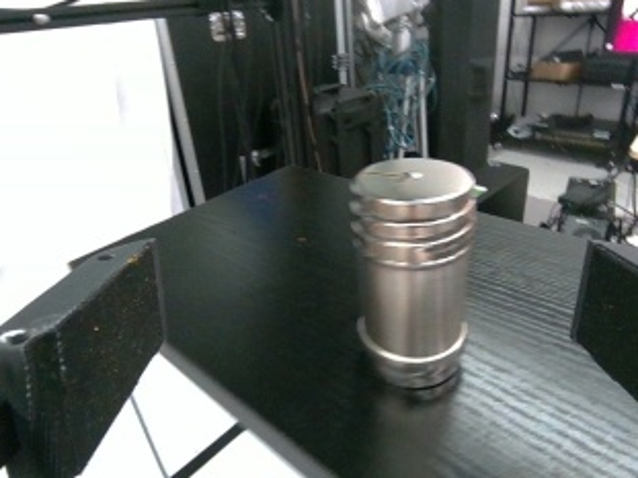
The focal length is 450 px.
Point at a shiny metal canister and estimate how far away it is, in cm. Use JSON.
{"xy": [411, 204], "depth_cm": 13.7}
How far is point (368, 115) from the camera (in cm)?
204.0
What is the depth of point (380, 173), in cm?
15.8
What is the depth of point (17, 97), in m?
1.436
